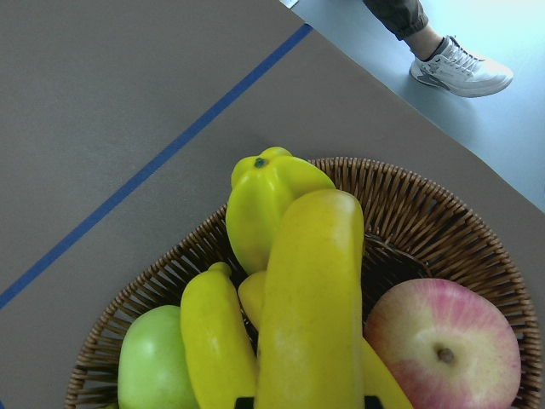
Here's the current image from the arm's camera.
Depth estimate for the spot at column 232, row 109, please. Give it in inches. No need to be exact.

About 14in from the camera.

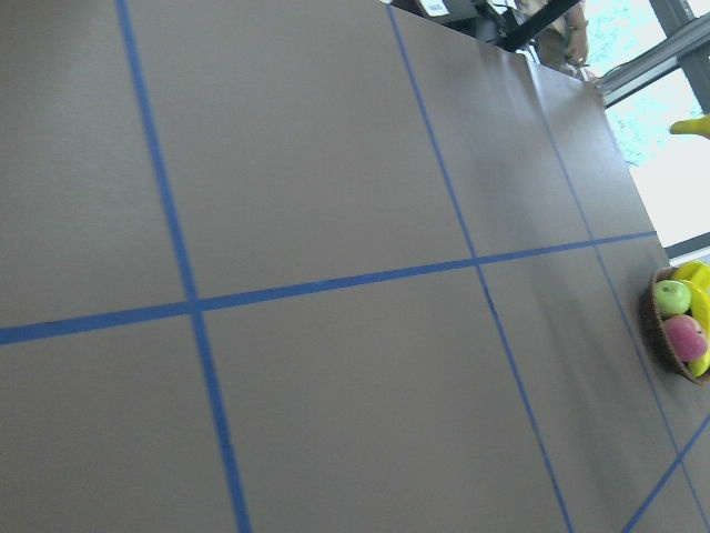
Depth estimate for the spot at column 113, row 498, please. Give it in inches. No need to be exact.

About 12in from the camera.

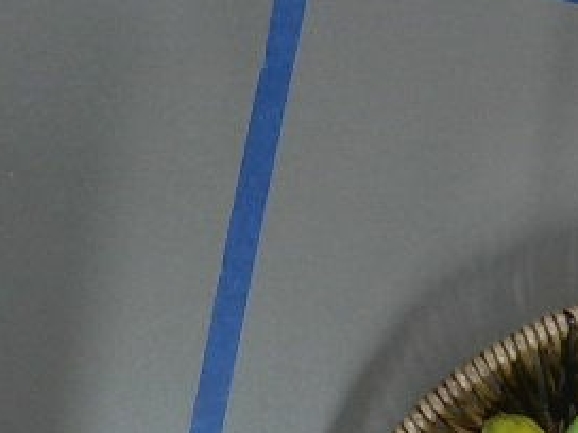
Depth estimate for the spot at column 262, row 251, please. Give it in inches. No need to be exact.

About 12in from the camera.

